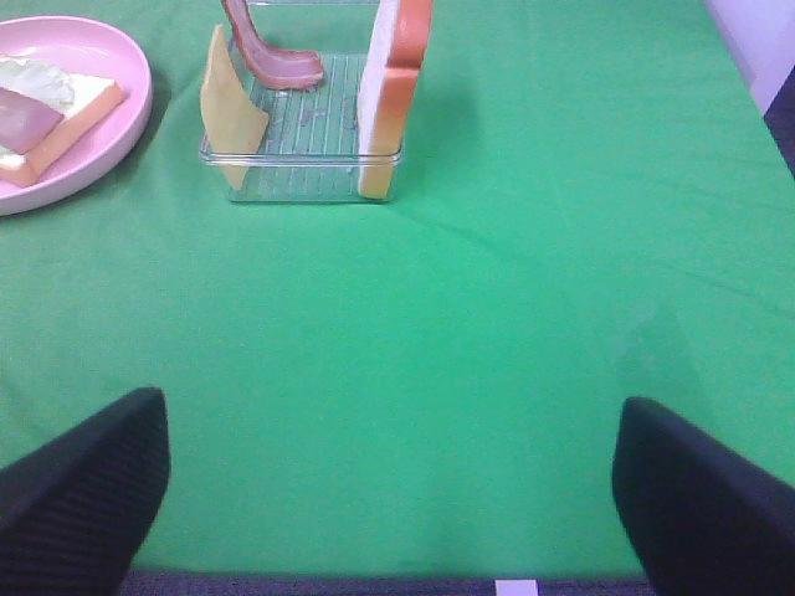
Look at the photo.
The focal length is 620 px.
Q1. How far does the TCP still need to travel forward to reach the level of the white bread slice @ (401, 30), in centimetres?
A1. roughly 26.7cm

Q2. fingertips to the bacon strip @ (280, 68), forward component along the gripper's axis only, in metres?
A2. roughly 0.436m

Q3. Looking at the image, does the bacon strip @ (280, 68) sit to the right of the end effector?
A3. no

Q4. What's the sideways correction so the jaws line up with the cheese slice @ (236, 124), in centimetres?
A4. left 10.6cm

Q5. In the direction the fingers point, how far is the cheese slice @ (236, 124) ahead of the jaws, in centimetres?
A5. roughly 34.9cm

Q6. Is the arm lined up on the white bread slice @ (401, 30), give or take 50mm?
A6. no

